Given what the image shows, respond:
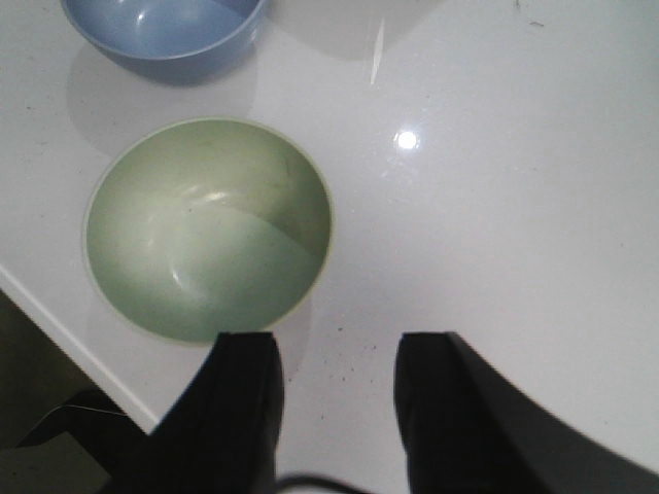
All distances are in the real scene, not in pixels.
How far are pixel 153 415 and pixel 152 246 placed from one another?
0.10 m

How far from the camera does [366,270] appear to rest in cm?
32.9

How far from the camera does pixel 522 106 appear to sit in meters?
0.38

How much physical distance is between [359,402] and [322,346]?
0.04m

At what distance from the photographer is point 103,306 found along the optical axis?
12.49 inches

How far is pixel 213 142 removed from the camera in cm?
30.0

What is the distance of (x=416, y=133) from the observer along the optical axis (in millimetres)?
367

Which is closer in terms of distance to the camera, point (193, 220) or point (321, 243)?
point (321, 243)

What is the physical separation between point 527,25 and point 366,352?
0.941 feet

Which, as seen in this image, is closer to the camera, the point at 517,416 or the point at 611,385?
the point at 517,416

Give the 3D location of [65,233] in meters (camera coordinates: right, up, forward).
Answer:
(-0.170, 0.001, 0.333)

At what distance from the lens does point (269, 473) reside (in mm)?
86

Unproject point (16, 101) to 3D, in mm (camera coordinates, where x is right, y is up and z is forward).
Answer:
(-222, 96, 368)

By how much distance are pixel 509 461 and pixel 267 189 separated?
10.27 inches

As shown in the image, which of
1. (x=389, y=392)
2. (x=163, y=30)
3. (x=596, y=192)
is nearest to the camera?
(x=389, y=392)

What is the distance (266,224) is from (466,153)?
6.01 inches

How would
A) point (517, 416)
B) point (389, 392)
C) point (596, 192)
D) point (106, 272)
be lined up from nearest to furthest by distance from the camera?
point (517, 416) < point (106, 272) < point (389, 392) < point (596, 192)

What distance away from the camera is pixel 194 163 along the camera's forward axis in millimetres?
308

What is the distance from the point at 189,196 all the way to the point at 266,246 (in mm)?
58

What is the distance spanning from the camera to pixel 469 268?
33.2 centimetres

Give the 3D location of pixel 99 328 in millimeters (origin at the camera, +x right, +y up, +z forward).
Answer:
(-139, -57, 313)

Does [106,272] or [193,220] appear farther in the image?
[193,220]

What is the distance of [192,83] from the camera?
1.237ft
